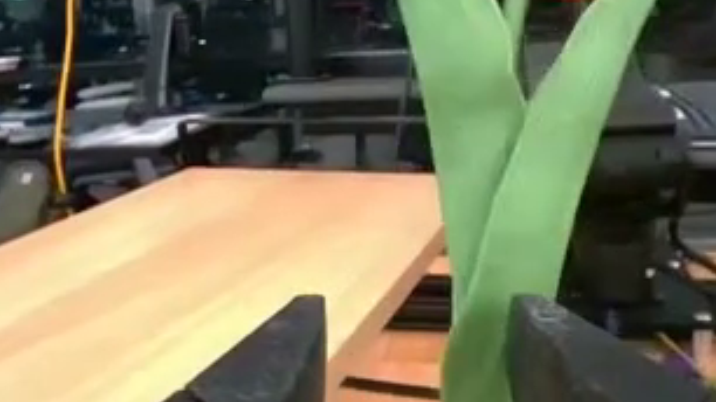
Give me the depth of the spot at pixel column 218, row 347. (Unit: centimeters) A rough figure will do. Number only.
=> 24
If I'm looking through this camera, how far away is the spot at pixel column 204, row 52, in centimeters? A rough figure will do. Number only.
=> 330
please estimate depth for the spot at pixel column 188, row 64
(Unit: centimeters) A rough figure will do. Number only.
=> 307
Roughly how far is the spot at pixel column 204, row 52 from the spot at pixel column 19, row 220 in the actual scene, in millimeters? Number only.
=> 1054
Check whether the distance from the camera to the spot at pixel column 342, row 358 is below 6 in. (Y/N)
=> N
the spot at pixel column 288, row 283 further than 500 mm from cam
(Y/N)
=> N
